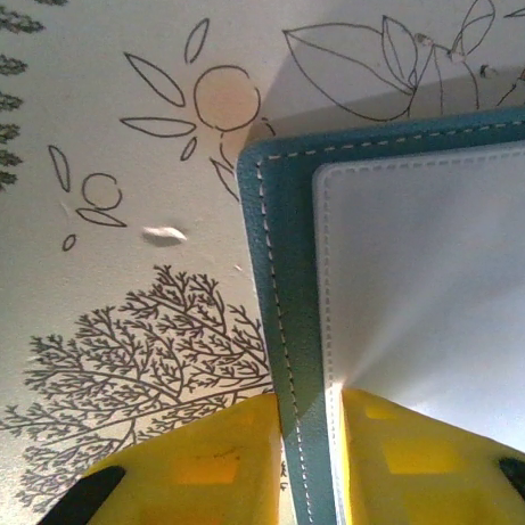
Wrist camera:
Side of the card holder at pixel x=456, y=279 with respect to the end effector: left or right?
Answer: My answer: right.
Camera distance of the card holder at pixel x=456, y=279? [m]
Answer: 0.086m, roughly.
